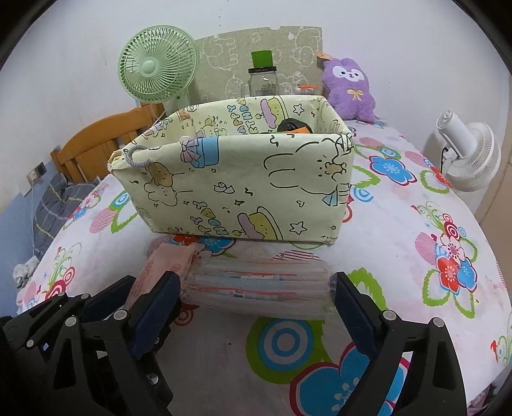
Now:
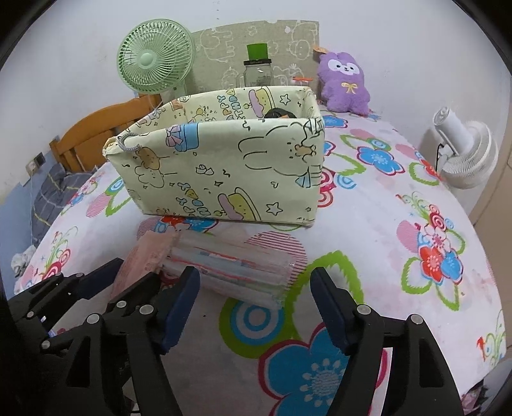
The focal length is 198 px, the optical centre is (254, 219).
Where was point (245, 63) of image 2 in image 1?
[250, 71]
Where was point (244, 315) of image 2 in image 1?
[271, 341]
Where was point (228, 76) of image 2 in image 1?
[231, 85]
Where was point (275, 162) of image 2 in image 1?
[302, 180]
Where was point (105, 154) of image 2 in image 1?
[110, 169]
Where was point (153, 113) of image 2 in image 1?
[160, 123]
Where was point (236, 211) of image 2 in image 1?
[257, 230]
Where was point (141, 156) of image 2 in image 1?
[152, 172]
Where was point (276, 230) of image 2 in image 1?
[298, 249]
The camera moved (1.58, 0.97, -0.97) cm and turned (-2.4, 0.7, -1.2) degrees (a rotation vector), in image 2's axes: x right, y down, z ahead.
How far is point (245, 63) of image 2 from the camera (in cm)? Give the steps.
In image 1: (250, 71)
Lens distortion: too large to triangulate
Depth by eye ~ 38.3 cm
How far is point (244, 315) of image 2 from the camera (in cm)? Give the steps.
In image 1: (271, 341)
Lens distortion: too large to triangulate
Depth by eye ~ 12.7 cm
